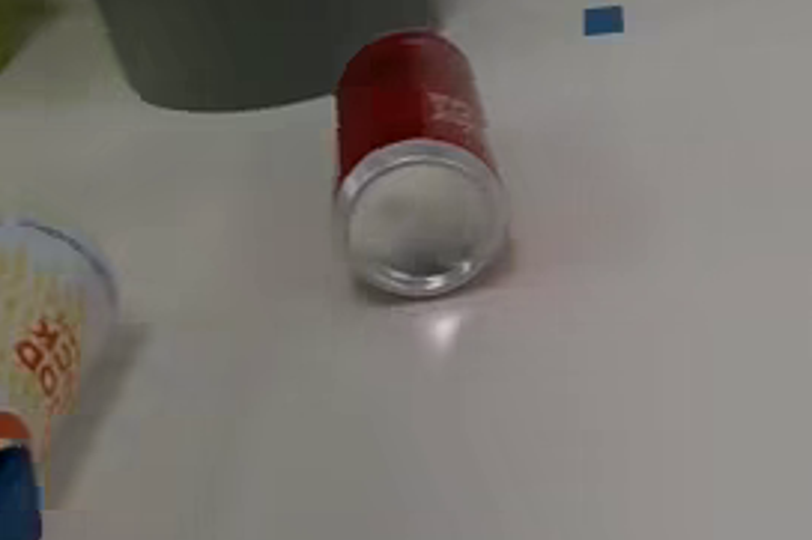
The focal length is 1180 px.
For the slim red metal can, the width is 4.7 centimetres.
